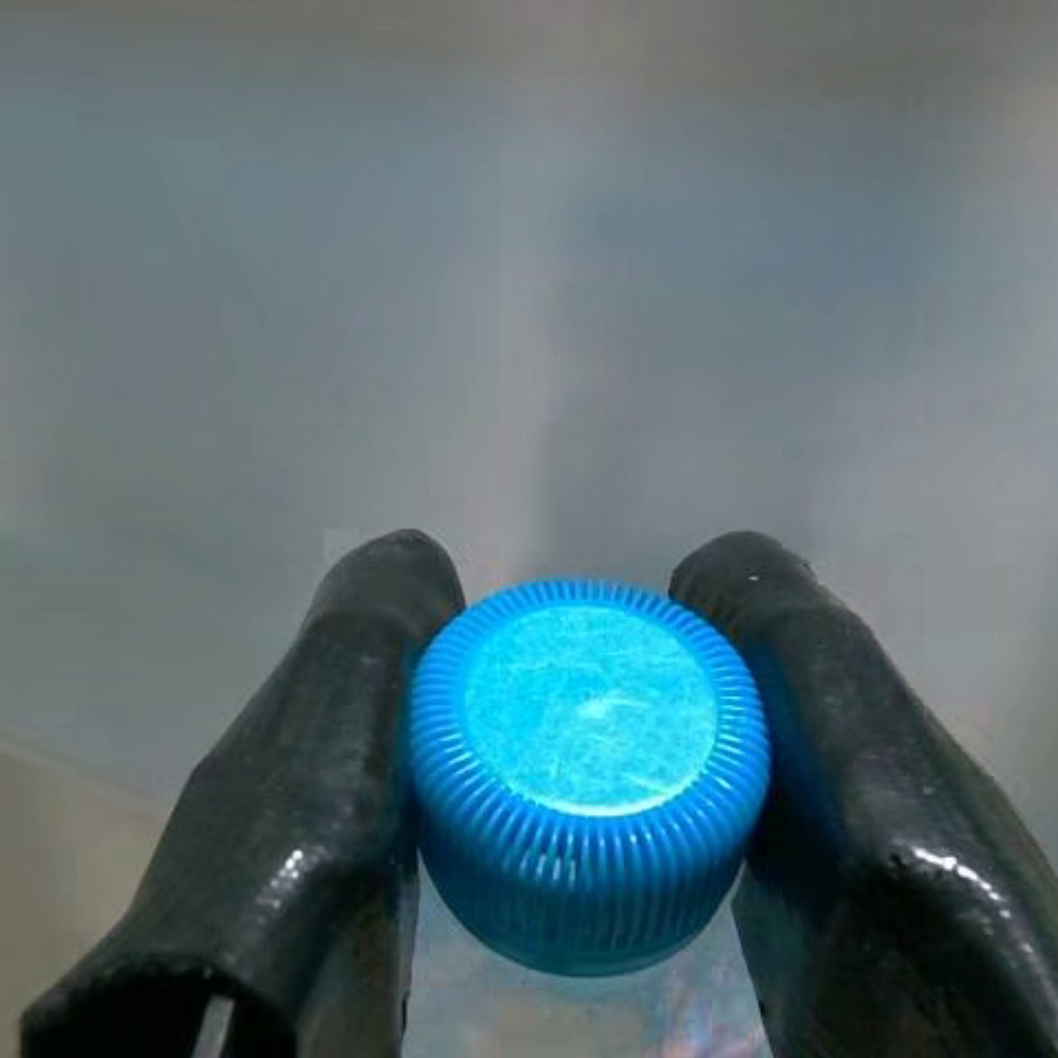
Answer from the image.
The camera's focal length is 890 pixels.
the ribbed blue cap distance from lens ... 7 centimetres
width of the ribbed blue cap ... 3 centimetres
